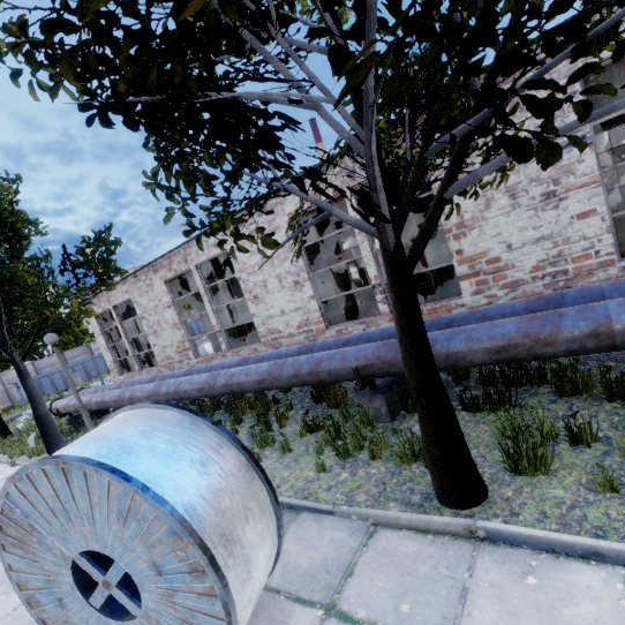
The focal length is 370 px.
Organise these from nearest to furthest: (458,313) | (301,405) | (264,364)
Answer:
(458,313), (264,364), (301,405)

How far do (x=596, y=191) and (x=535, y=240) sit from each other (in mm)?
1118

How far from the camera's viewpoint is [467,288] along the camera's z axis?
7.95 metres

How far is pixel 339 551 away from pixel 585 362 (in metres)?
4.83

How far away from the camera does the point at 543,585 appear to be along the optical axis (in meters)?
2.60

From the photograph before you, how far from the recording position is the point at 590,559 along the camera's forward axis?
2.67m

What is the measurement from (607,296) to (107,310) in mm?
19523

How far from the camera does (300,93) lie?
2.86 metres

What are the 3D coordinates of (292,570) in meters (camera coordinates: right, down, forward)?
(-0.20, 2.52, 3.46)

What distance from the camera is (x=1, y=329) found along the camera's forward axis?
9223mm

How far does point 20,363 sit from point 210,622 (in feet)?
35.0

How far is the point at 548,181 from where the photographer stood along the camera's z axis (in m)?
6.77

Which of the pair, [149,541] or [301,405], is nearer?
[149,541]

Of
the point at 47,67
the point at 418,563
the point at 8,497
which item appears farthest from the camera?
the point at 47,67

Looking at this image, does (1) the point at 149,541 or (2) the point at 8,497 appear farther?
(2) the point at 8,497

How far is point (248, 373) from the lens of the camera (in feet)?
24.7

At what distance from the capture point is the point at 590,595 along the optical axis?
7.98ft

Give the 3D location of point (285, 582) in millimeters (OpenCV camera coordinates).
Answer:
(-260, 2562, 3338)

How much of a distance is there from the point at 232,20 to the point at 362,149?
55.0 inches

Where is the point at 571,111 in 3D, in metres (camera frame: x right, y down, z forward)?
(4.26, -3.29, 6.38)

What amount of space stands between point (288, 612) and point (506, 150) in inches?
158

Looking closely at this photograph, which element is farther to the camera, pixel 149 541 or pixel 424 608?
pixel 424 608

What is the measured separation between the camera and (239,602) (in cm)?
234
